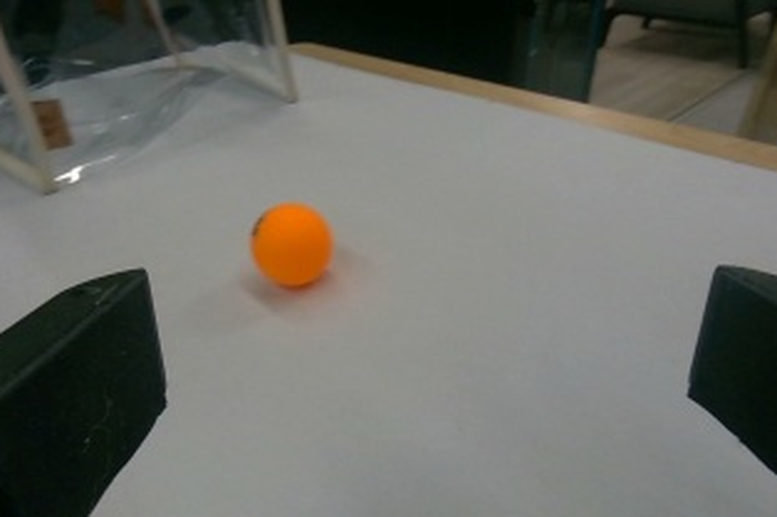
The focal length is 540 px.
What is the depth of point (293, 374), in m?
0.225
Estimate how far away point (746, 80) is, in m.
2.367
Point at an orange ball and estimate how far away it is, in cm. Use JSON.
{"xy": [290, 241], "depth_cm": 25.1}
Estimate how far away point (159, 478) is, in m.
0.188
